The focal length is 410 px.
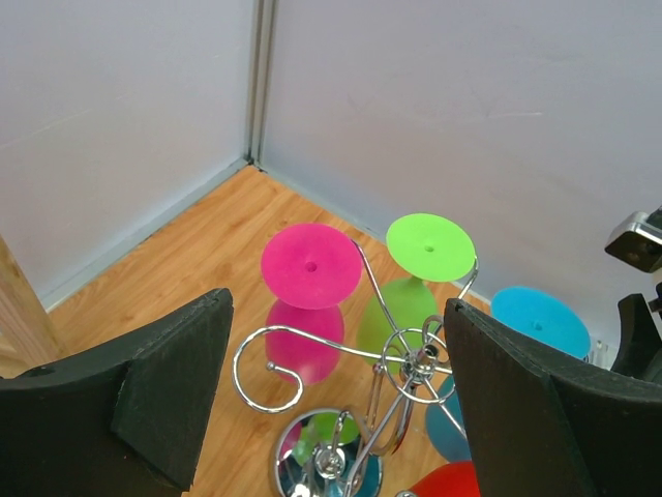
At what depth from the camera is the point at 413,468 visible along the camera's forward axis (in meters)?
0.545

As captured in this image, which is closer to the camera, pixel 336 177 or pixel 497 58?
pixel 497 58

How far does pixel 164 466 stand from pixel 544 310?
1.001 feet

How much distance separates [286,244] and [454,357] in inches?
7.72

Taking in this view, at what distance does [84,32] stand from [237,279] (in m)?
0.387

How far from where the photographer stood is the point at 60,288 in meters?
0.600

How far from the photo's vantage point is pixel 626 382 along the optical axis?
0.076 m

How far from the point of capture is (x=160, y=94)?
0.595 metres

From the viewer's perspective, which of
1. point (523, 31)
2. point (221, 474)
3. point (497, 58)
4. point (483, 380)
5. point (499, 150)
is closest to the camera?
point (483, 380)

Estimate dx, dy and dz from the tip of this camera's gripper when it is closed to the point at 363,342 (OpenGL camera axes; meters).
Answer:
(0.029, -0.078, -0.283)

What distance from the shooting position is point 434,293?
0.752m

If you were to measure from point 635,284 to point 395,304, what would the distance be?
1.677 ft

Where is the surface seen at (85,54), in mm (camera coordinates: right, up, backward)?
(-293, 230, -464)

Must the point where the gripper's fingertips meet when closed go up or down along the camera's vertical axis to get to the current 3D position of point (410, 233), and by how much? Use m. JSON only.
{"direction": "up", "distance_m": 0.034}

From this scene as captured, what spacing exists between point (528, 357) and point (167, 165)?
0.709 meters

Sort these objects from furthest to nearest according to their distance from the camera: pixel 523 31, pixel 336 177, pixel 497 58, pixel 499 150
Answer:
pixel 336 177
pixel 499 150
pixel 497 58
pixel 523 31

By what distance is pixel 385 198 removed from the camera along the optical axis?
80.7cm

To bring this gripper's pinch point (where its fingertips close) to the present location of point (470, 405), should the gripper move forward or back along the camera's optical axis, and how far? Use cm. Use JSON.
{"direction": "back", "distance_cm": 3.1}

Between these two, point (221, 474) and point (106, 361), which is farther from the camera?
point (221, 474)

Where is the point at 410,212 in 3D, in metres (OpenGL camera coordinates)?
(0.143, 0.078, -0.798)

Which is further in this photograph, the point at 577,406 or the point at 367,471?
the point at 367,471

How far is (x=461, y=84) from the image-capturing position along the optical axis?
60.5 cm

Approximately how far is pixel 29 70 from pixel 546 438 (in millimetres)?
552

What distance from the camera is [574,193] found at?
2.020ft

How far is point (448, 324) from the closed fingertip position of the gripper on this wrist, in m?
0.041

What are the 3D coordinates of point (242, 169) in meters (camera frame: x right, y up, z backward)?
(-0.199, 0.174, -0.850)

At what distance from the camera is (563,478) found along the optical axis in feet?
0.232
